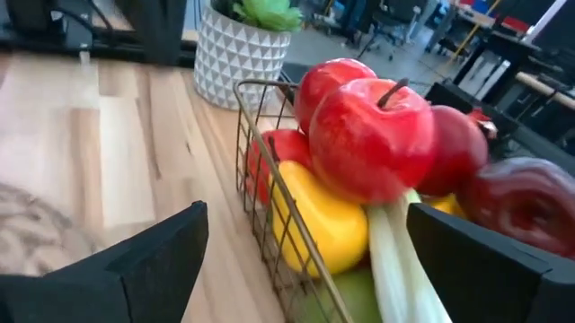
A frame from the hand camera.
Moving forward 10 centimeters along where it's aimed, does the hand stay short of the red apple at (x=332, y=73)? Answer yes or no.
yes
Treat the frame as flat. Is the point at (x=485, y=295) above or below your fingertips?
In the frame, the point at (x=485, y=295) is below the fingertips.
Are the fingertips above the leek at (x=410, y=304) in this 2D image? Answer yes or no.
Yes.
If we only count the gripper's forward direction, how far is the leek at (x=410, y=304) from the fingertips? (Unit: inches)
Still 0.4 inches.
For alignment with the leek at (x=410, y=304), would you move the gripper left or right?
For the leek at (x=410, y=304), it's right.
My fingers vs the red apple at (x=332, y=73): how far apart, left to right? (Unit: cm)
2.7 centimeters right to line up with the red apple at (x=332, y=73).
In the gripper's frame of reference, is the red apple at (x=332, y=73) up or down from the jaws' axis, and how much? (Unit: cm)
The TCP, moving up or down in the gripper's own frame to center on the red apple at (x=332, y=73), needs to go 4.1 centimeters up.
